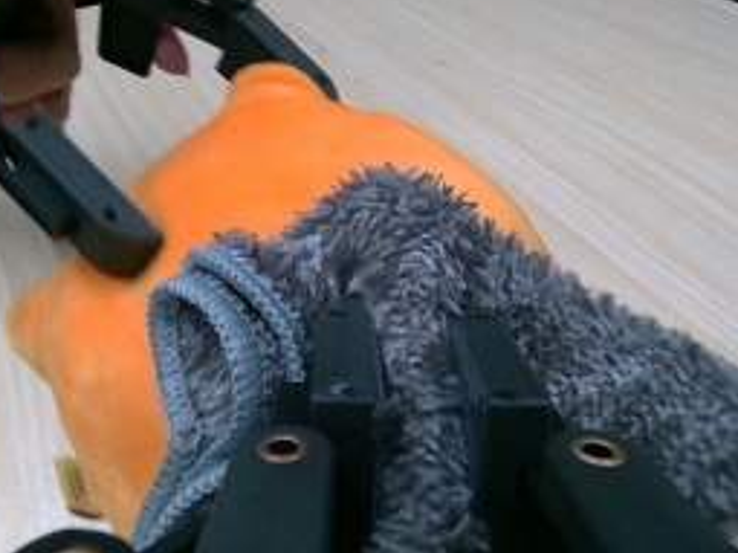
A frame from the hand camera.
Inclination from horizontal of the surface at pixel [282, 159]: 13 degrees
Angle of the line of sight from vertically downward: 47 degrees
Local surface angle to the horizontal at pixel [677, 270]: 0 degrees
